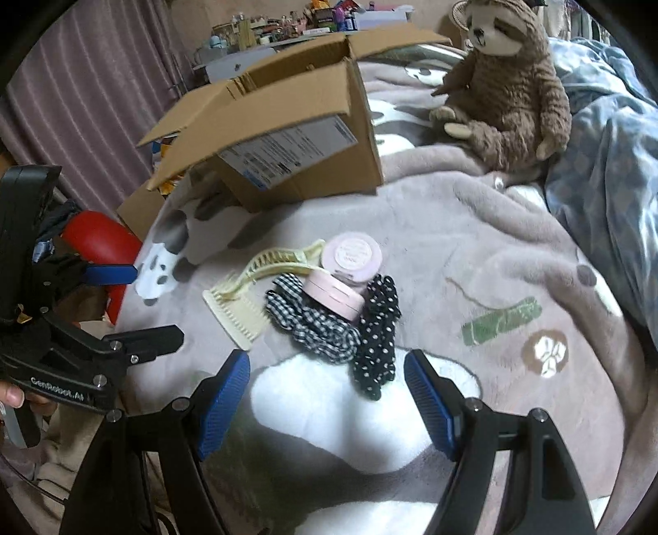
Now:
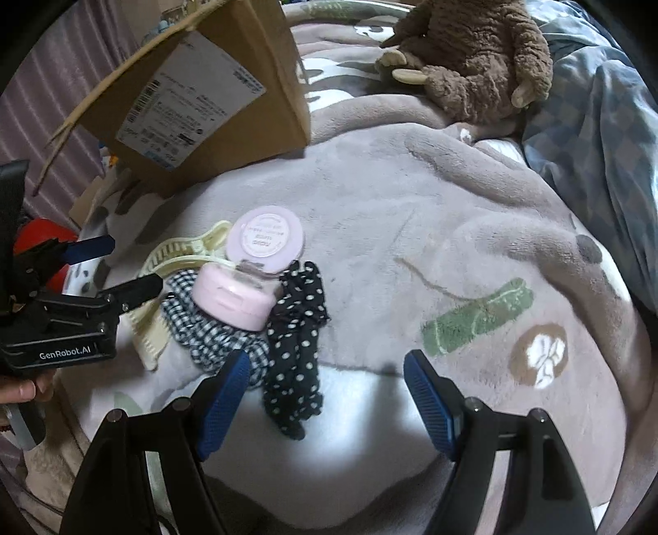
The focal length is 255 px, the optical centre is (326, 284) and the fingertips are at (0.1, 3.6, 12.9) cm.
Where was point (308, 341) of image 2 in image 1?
[390, 328]
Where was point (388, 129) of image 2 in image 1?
[441, 177]
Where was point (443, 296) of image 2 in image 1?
[477, 306]
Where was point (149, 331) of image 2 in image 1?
[244, 320]
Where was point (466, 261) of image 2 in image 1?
[494, 282]
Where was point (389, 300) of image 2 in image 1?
[441, 306]
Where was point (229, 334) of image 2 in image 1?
[334, 320]
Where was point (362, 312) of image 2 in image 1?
[422, 313]
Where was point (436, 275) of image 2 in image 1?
[473, 291]
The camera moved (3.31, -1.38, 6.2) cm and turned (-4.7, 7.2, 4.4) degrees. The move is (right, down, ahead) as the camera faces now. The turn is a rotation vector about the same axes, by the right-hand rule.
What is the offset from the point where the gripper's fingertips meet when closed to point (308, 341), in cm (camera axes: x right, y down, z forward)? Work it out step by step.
Match in image 1: (390, 328)
Lens distortion: small
Without the rotation = (390, 328) rotated by (4.7, -7.2, -4.4) degrees = (359, 302)
Parallax in x = 359 - 308 = 51 px
Pixels from centre = 359 - 326 = 33 px
Depth = (focal length · move right - pixels from centre · move ahead) / parallax = (255 · 3.31 - 33 · 6.2) / 51 = (844.05 - 204.6) / 51 = 639.45 / 51 = 12.5 cm
Right of the camera = (x - centre x) · depth / focal length = (308 - 326) · 12.5 / 255 = -0.9 cm
Down from the camera = (y - centre y) · depth / focal length = (341 - 284) · 12.5 / 255 = 2.8 cm
From the fingertips = (right, down, depth) - fingertips = (-0.9, 2.8, 12.5) - (0.1, 3.6, 12.9) = (-1.0, -0.8, -0.4) cm
Between the fingers? yes
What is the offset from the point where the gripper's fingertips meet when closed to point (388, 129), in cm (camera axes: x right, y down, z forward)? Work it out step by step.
Match in image 1: (441, 177)
Lens distortion: too large to triangulate
Estimated depth ≈ 18.6 cm
Right of the camera ≈ 5.4 cm
Down from the camera ≈ -13.3 cm
From the fingertips = (right, down, depth) - fingertips = (5.4, -13.3, 18.6) - (0.1, 3.6, 12.9) = (5.3, -16.9, 5.7) cm
Between the fingers? no
